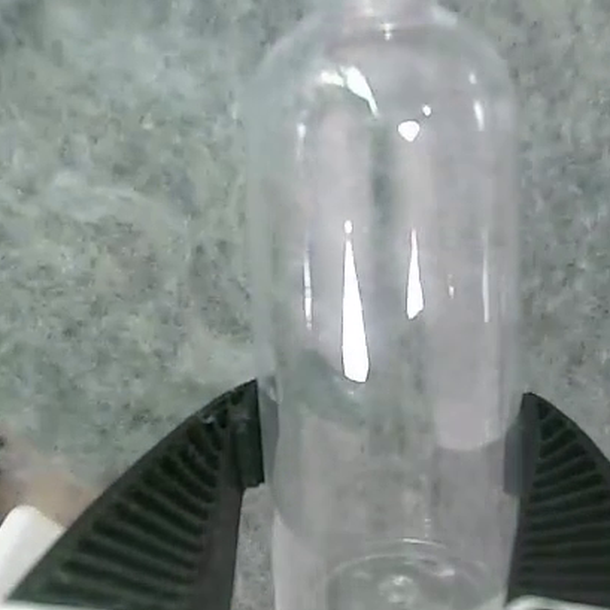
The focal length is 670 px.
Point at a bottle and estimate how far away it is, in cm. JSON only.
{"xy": [379, 105], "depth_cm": 13.0}
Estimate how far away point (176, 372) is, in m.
0.167
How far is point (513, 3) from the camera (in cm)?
14.0
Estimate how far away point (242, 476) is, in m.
0.120
